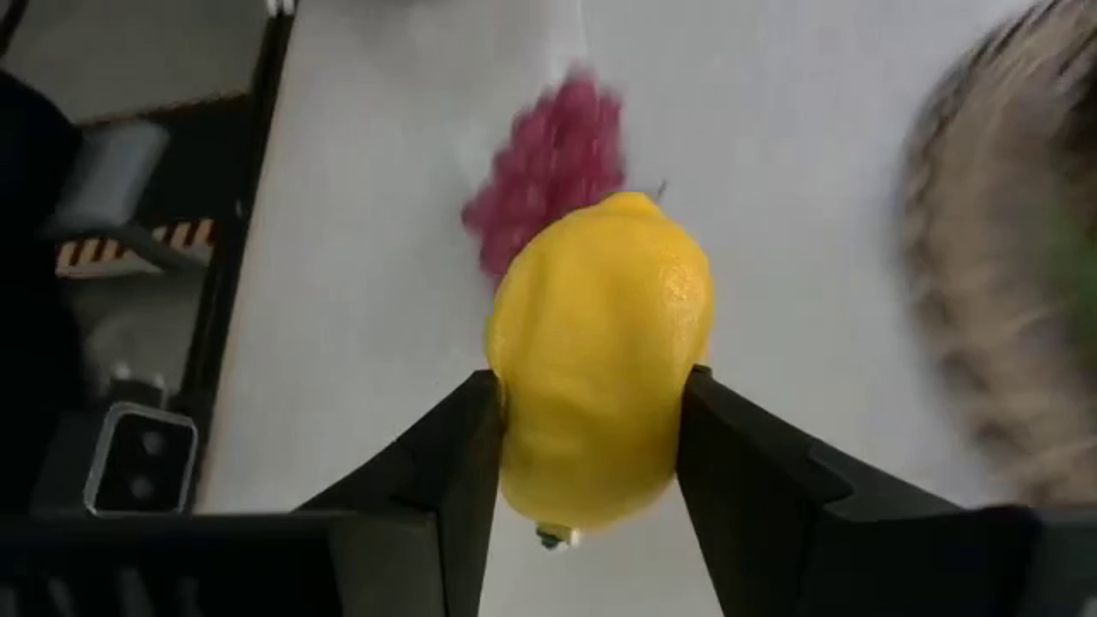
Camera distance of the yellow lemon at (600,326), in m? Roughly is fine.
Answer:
0.10 m
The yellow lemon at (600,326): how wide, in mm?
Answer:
37 mm
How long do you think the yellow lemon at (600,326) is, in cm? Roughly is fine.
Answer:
7 cm
